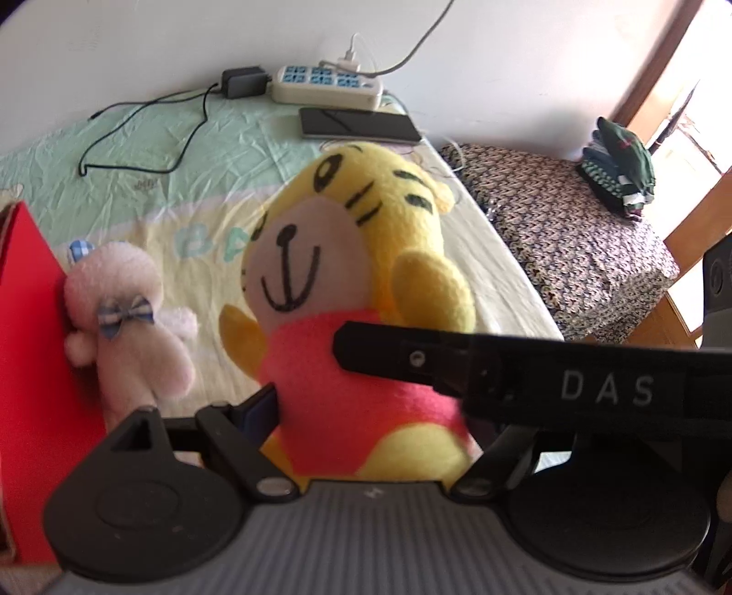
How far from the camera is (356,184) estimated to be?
0.400 feet

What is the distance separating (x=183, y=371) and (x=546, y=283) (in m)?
0.546

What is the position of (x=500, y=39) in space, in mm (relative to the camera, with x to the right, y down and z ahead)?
(260, -560, 523)

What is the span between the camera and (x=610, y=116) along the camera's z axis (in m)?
0.830

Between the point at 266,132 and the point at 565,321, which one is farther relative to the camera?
the point at 565,321

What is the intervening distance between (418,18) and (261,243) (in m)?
0.585

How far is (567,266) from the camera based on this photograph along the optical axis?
22.86 inches

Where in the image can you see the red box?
(32, 366)

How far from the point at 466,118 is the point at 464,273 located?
57.3cm

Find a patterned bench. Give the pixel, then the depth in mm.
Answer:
(572, 237), 640 mm

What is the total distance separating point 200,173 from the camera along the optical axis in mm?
315

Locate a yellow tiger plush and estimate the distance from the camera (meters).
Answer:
(348, 256), 0.121 meters

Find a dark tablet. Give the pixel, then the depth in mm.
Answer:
[358,124], 417 mm

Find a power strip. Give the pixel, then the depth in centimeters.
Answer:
(327, 85), 41.5 centimeters

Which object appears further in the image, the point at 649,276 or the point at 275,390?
the point at 649,276

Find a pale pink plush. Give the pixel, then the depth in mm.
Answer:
(133, 316), 174 mm

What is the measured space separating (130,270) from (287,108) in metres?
0.353

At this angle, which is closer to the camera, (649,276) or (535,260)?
(535,260)

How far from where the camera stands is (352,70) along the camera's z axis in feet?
1.453

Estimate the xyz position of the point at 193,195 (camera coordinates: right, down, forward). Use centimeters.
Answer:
(-18.7, -11.0, 29.6)

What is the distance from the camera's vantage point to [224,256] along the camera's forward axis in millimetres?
268

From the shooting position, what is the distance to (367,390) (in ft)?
0.354

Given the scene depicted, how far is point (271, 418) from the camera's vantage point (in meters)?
0.117
